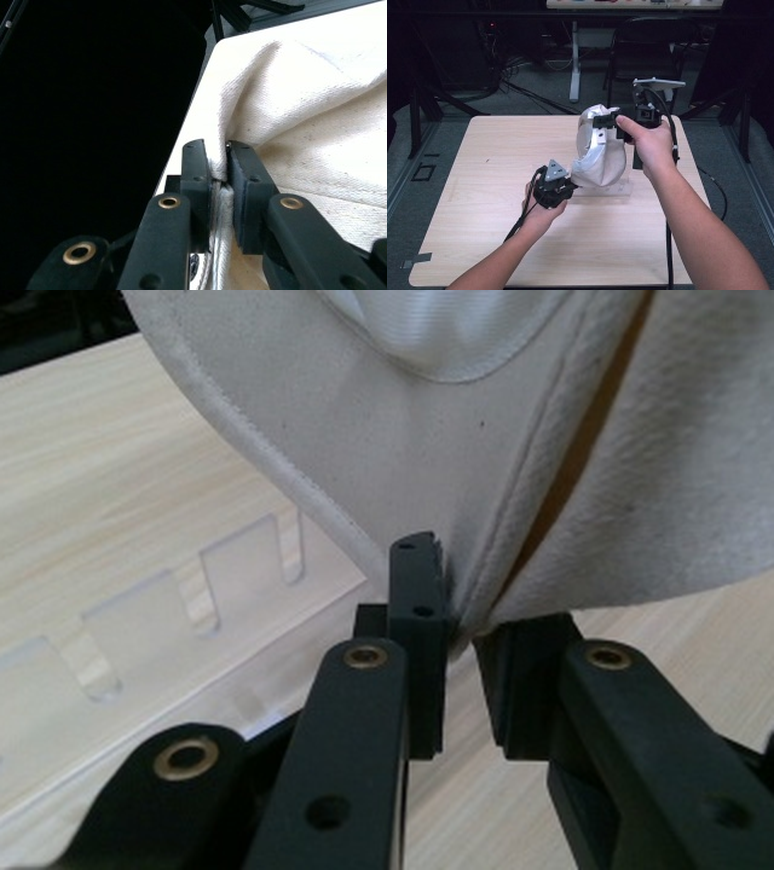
Input: Of the surface at 250,445 and the cloth @ 693,445, which one is farther from the camera? Answer in a sentence.
Output: Seen from the camera, of the cloth @ 693,445 and the surface at 250,445 the further one is the surface at 250,445.
Input: distance camera the surface at 317,605
Answer in a sentence.
Output: The depth of the surface at 317,605 is 241 mm.
Input: How far is the cloth @ 693,445 from the surface at 659,533? Answer in a sentence.
Output: From the cloth @ 693,445 to the surface at 659,533 it is 12 mm.
Input: depth from camera for the surface at 30,535
Answer in a sentence.
Output: Relative to the camera, the surface at 30,535 sits at a depth of 269 mm.
